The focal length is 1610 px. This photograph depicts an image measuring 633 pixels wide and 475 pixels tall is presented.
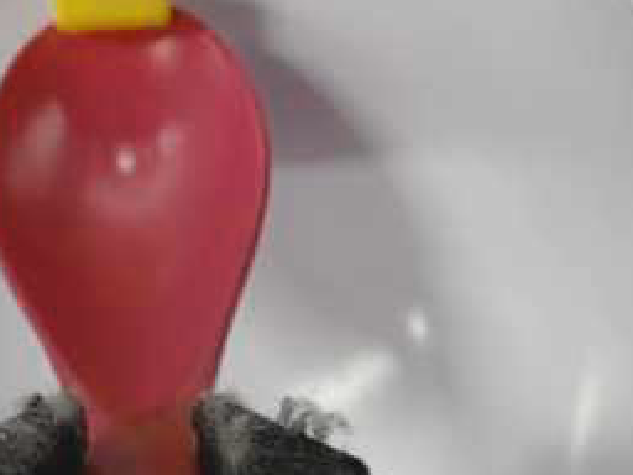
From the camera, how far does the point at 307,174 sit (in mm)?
236

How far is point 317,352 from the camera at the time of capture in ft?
0.777

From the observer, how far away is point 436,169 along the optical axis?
227 millimetres

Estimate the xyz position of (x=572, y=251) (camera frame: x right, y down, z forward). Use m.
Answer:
(0.033, 0.002, 0.210)

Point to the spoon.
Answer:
[129,223]

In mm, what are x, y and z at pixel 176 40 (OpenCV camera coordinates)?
(-18, -25, 205)

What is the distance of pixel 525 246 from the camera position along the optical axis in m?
0.218

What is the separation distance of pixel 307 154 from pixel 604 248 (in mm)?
51

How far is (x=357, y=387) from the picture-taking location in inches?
9.28

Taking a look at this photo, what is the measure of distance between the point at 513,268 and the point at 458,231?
1.1 cm

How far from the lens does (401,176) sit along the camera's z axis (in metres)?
0.231

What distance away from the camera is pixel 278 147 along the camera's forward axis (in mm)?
236

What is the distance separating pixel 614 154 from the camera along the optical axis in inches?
7.85

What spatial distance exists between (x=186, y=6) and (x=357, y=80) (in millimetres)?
26

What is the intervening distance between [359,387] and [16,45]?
7.0 cm
